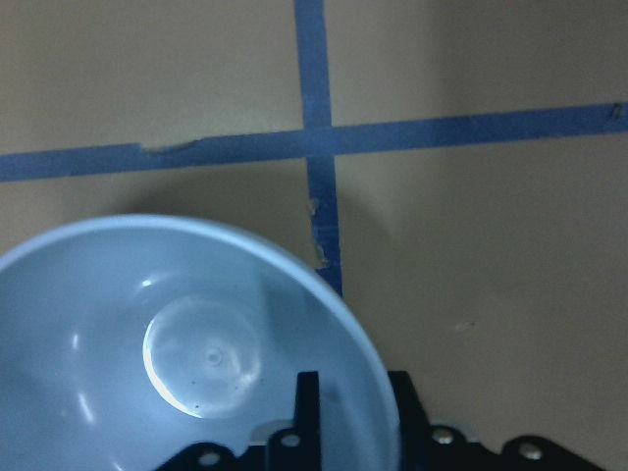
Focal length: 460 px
the spot at pixel (162, 452) camera depth (centimeters): 18
the spot at pixel (191, 24) depth value (centimeters): 16
distance from camera to the spot at pixel (187, 333) (centimeters): 18
